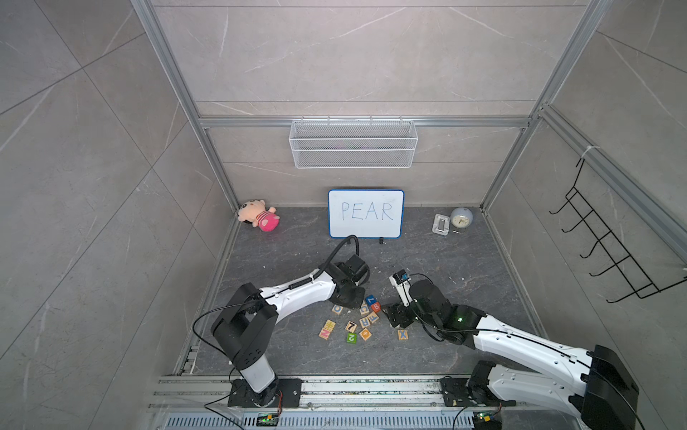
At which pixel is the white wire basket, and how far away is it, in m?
(391, 145), 0.904 m
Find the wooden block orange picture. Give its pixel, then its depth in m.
(365, 334), 0.851 m
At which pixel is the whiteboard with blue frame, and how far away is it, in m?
(369, 213), 1.048 m
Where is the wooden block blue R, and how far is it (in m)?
(364, 322), 0.873 m
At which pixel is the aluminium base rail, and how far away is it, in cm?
(185, 402), 73.9 cm
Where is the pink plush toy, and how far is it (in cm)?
(256, 211), 112.1 cm
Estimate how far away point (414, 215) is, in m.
1.21
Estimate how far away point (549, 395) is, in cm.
50.9
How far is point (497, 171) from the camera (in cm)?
112.7
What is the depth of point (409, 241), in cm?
110.8
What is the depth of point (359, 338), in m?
0.85
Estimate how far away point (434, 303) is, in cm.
59.4
